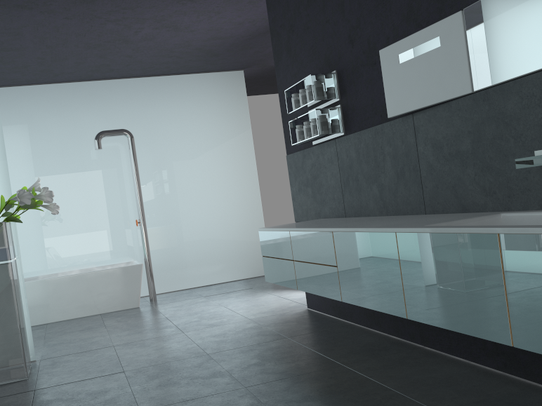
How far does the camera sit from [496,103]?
153 inches

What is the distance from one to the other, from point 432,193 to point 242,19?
462 cm

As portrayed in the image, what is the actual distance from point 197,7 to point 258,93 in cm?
660

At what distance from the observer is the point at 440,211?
458 centimetres

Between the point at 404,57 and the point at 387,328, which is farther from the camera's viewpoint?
the point at 387,328

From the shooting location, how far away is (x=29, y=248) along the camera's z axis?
10.1m

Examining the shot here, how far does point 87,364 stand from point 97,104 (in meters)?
5.69

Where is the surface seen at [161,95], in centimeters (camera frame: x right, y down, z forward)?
(-192, -188, 1088)

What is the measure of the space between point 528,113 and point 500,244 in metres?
1.10

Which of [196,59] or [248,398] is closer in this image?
[248,398]

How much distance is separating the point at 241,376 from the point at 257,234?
21.3ft

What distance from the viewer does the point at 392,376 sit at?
4.40 m

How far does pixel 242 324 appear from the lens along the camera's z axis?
7039 millimetres

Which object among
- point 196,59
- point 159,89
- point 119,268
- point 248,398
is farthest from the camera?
point 159,89

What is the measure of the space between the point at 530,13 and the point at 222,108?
808 cm

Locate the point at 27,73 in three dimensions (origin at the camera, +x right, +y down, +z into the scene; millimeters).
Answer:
(-3725, -1988, 9468)

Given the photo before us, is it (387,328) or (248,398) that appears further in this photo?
(387,328)

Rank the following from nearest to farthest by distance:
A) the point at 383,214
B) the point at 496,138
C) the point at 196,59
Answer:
the point at 496,138 → the point at 383,214 → the point at 196,59

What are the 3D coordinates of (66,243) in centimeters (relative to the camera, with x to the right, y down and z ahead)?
(-341, 68, 1027)

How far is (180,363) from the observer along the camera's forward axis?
558 cm

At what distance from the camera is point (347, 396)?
410cm

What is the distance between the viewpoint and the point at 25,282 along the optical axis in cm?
895

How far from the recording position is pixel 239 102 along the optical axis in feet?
37.1
